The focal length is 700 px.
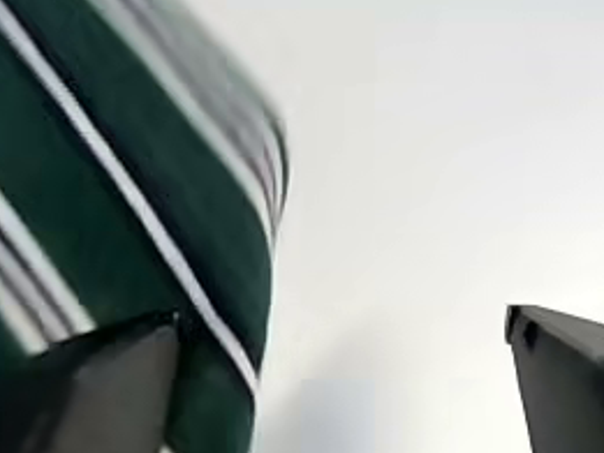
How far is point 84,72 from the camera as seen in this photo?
0.415 ft

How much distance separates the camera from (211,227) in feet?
0.40

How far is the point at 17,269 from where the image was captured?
10.4 centimetres

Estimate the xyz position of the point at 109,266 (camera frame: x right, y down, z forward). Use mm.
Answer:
(-29, 6, 110)

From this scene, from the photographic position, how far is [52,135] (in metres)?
0.12

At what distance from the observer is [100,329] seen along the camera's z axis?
9.6cm

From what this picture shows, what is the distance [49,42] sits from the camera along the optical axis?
12.7cm

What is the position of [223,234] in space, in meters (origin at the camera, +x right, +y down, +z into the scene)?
(-0.013, 0.001, 0.121)

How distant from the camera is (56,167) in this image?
115 millimetres

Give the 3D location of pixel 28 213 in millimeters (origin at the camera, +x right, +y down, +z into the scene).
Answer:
(-40, -2, 109)

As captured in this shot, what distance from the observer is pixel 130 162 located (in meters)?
0.12

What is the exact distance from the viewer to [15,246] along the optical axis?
0.11 meters

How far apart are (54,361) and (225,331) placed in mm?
35
